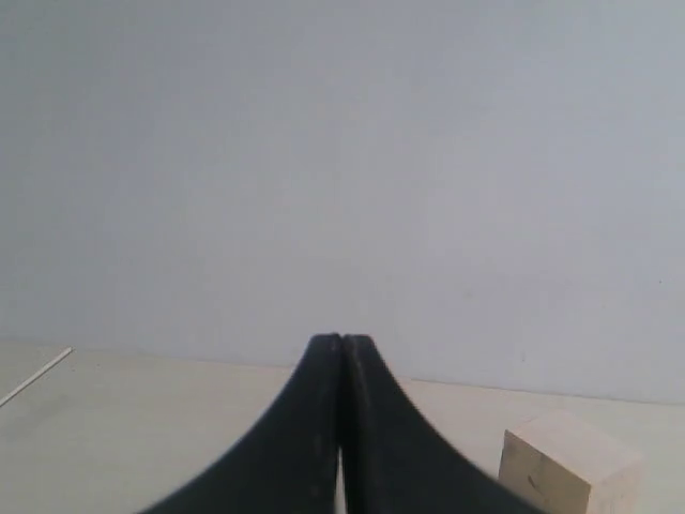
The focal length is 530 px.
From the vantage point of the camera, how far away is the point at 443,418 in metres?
0.603

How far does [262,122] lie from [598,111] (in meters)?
0.372

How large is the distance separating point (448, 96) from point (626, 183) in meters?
0.223

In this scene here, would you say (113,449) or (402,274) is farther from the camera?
(402,274)

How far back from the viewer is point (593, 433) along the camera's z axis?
45.1 cm

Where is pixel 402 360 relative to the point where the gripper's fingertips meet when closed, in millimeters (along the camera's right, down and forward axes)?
(78, 131, 555)

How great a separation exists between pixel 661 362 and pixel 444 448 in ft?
2.301

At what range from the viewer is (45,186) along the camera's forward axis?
25.37 inches

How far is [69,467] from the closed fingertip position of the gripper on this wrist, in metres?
0.464

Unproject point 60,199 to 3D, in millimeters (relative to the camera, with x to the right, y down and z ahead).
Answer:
(-341, -41, 647)

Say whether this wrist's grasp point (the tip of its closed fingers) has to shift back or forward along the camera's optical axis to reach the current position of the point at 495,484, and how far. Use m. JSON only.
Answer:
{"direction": "back", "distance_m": 0.054}

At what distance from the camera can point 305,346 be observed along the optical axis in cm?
67.6

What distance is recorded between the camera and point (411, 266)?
64.0 centimetres

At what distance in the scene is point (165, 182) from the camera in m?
0.633

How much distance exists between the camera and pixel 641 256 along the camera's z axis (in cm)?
61.7

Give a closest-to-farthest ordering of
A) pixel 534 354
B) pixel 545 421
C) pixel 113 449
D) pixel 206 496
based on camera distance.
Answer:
1. pixel 206 496
2. pixel 545 421
3. pixel 113 449
4. pixel 534 354

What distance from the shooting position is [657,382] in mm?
659

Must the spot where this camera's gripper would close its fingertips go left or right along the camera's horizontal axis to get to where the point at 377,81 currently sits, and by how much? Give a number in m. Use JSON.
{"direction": "right", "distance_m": 0.039}

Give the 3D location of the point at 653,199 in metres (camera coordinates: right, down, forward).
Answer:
(0.352, -0.038, 0.600)

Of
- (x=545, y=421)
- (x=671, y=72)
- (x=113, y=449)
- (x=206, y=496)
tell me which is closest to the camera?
(x=206, y=496)

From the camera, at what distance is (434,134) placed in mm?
597

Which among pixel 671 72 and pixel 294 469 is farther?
pixel 671 72

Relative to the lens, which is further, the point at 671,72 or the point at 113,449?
the point at 671,72

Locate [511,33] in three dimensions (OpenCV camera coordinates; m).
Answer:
(0.181, -0.212, 0.565)

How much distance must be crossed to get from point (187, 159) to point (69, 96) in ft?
0.492

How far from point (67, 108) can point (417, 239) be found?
0.436 m

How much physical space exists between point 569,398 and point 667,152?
317 millimetres
